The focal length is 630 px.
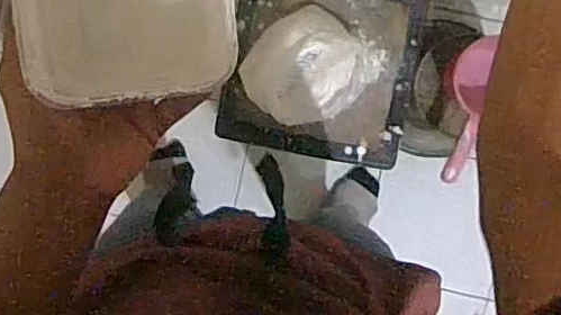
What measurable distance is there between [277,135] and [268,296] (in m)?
0.485

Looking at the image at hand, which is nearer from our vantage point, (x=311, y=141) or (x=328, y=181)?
(x=311, y=141)

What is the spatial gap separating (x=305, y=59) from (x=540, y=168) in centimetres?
57.5

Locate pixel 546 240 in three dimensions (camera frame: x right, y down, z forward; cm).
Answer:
(16.8, 5.2, 41.1)

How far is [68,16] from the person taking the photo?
0.369 meters

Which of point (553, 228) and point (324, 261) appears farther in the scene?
point (324, 261)

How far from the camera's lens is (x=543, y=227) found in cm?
41.4

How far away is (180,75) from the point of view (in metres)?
0.382

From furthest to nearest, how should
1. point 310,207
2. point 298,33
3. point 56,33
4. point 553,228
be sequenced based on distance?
point 310,207, point 298,33, point 553,228, point 56,33

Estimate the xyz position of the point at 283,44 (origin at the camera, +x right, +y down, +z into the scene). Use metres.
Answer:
(0.005, -0.168, 0.942)

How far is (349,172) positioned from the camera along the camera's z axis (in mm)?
1384

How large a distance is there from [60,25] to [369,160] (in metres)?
0.726

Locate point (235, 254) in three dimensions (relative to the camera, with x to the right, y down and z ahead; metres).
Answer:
(-0.037, 0.080, 0.521)

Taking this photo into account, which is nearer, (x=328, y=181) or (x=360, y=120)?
(x=360, y=120)

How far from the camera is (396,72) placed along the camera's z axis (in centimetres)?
99.3

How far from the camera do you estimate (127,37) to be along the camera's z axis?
1.243 ft

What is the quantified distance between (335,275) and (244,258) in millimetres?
76

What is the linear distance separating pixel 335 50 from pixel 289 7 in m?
0.098

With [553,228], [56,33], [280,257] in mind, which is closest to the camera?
[56,33]

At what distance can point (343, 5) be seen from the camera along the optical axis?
98.5 cm

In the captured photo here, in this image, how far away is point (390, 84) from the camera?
996 millimetres

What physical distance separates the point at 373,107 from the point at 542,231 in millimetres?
597

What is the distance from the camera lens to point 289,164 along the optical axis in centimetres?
135.7
